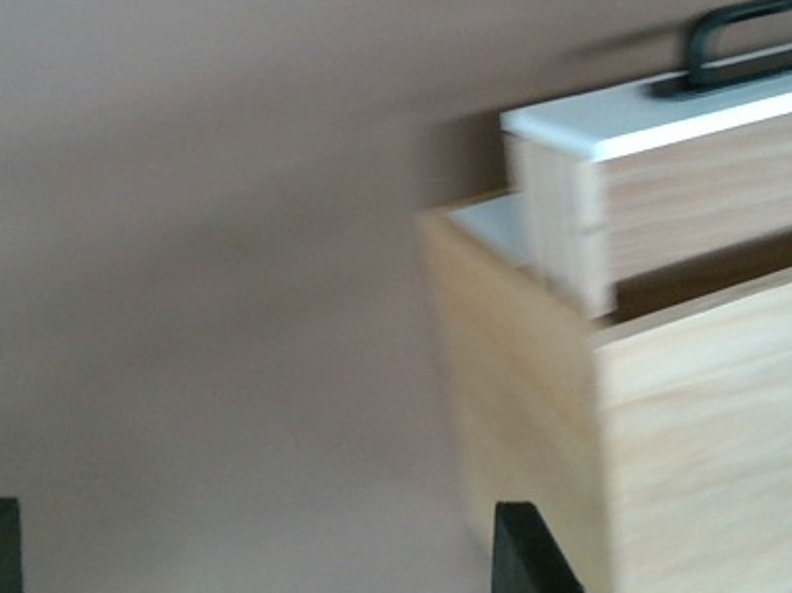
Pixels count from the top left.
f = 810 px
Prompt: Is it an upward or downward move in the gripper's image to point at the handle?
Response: Up

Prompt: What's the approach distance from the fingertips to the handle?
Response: 233 millimeters

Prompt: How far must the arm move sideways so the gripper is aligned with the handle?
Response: 198 millimeters right

